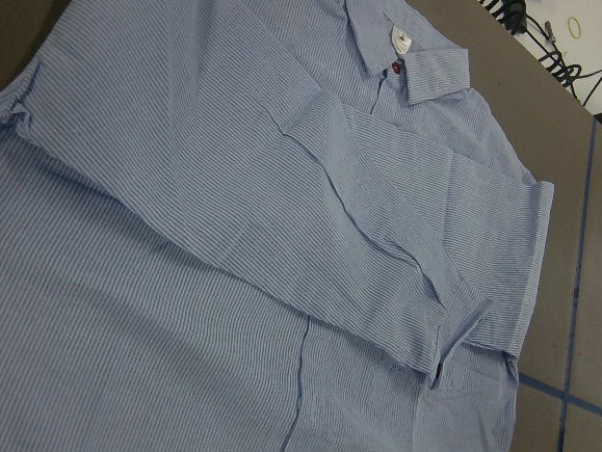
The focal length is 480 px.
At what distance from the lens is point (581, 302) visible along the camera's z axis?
2.075 ft

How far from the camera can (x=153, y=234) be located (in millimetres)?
322

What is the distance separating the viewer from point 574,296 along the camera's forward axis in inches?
24.52

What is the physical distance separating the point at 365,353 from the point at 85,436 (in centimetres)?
22.5

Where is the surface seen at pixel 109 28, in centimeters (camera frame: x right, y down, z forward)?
(-12.8, -13.2, 32.1)

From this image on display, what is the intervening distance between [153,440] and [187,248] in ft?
0.408

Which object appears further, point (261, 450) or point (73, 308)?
point (261, 450)

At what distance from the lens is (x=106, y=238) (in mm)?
305

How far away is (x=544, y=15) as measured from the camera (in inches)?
34.51

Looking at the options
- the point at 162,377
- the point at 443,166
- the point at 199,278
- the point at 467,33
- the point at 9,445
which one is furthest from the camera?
the point at 467,33

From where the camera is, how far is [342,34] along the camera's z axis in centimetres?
44.5

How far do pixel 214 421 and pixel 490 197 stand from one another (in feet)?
1.234

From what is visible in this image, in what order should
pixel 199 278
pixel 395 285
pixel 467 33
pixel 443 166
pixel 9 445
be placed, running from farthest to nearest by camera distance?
pixel 467 33 > pixel 443 166 > pixel 395 285 > pixel 199 278 > pixel 9 445

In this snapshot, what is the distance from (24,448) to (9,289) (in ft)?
0.293

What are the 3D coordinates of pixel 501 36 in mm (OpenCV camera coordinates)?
(246, -232, 598)

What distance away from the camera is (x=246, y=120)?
0.370m

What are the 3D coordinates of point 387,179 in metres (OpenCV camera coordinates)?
(0.080, -0.044, 0.453)

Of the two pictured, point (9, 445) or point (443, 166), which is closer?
point (9, 445)

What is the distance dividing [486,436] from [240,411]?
0.936 feet

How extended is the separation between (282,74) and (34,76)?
0.183 meters

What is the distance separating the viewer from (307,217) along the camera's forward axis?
0.387 meters

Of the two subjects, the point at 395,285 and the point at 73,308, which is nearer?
the point at 73,308

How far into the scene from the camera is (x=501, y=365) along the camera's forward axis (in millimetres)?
514
